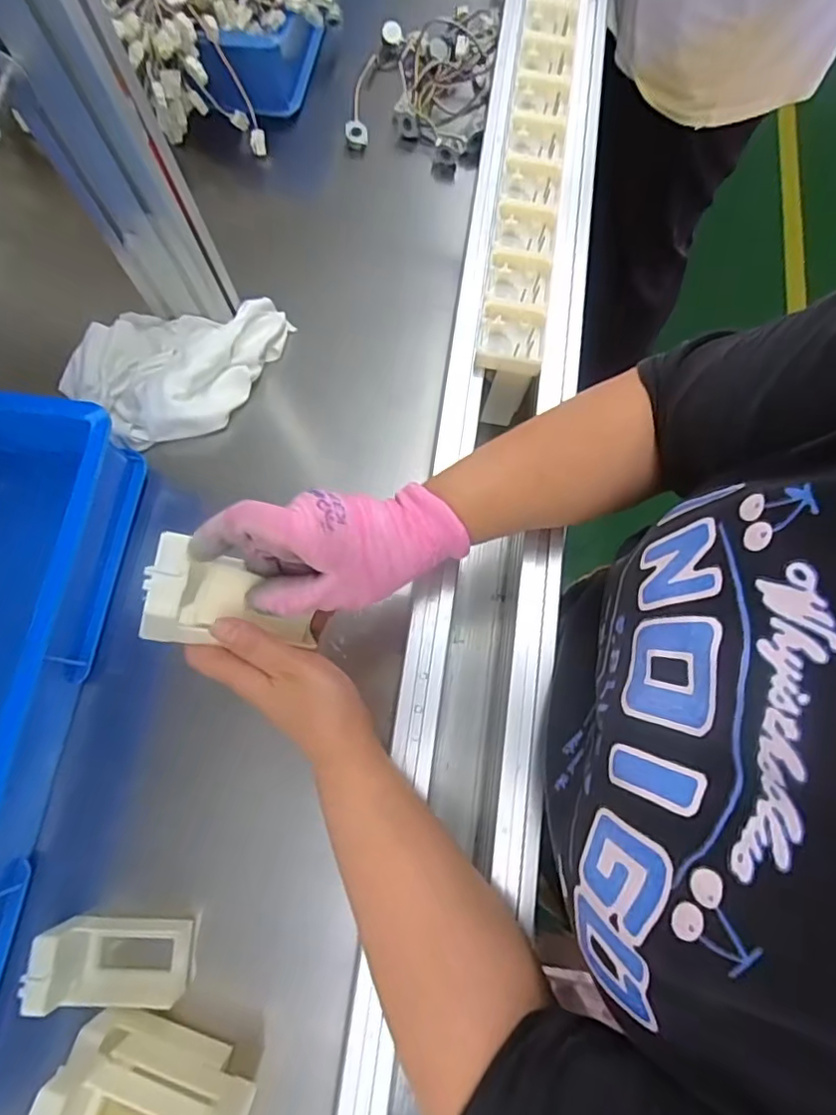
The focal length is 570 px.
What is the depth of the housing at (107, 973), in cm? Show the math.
Endpoints: (20, 978), (193, 968)
True size ≈ 13.1 cm
Size in pixels = √((193 − 20)² + (978 − 968)²) = 173 px
Depth = focal length × true size / size in pixels = 570 × 13.1 / 173 = 43.2 cm
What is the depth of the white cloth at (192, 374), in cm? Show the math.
Endpoints: (60, 381), (281, 356)
True size ≈ 22.9 cm
Size in pixels = √((281 − 60)² + (381 − 356)²) = 222 px
Depth = focal length × true size / size in pixels = 570 × 22.9 / 222 = 58.8 cm
